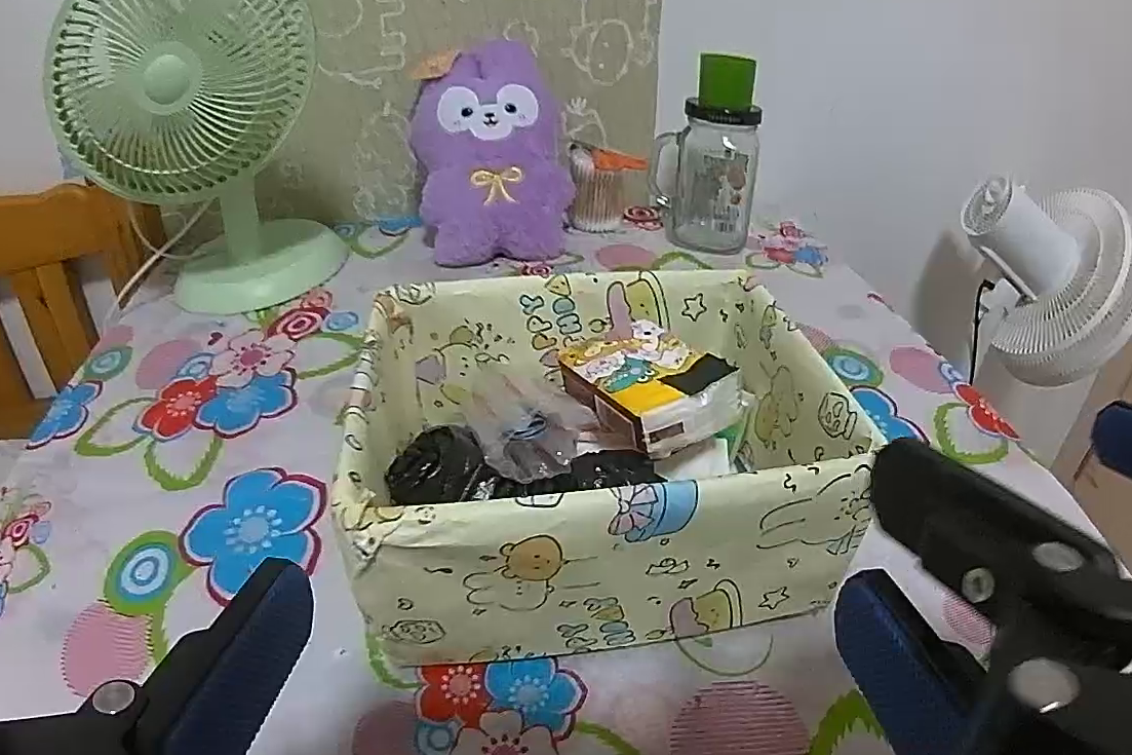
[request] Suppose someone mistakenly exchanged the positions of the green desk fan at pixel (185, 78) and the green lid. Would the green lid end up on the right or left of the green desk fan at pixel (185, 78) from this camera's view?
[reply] left
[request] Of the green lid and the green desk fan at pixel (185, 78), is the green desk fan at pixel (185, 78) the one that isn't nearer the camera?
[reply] no
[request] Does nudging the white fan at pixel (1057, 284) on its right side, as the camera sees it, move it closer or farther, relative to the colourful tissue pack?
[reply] closer
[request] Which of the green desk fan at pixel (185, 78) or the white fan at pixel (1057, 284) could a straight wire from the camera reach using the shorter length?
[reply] the green desk fan
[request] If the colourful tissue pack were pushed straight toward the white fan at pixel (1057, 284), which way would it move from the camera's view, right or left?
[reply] right
